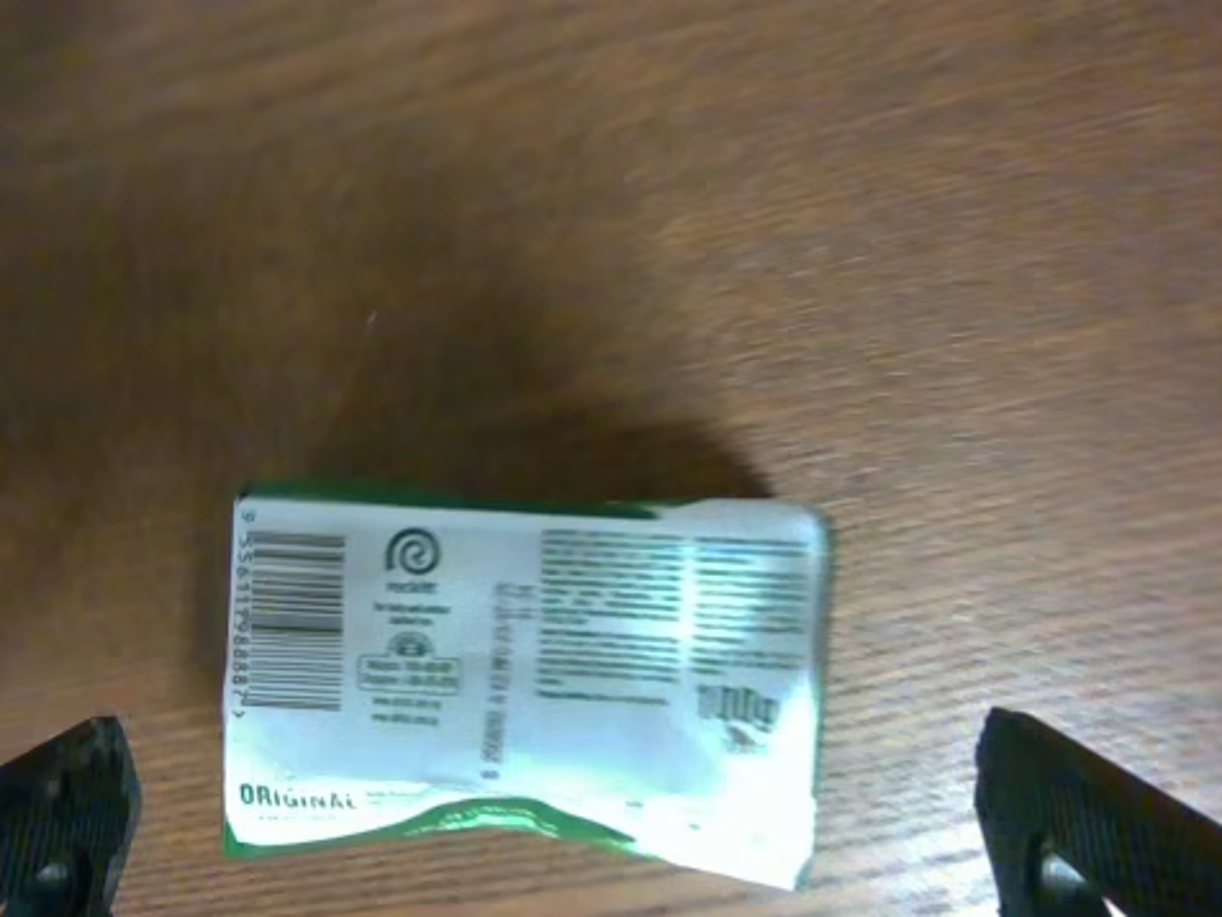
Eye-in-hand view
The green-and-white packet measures 0.046 m across.
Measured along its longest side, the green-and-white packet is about 0.084 m.
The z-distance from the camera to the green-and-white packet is 0.118 m.
